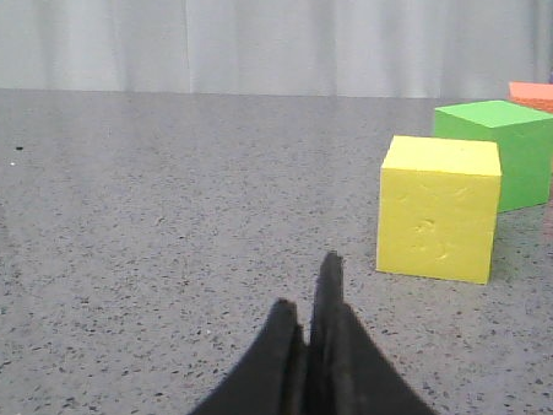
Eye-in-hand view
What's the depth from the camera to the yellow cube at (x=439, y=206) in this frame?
30.3 cm
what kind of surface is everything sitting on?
a speckled grey countertop
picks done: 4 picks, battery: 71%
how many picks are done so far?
4 picks
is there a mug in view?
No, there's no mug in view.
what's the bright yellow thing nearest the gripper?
It's a plain cube-shaped block.
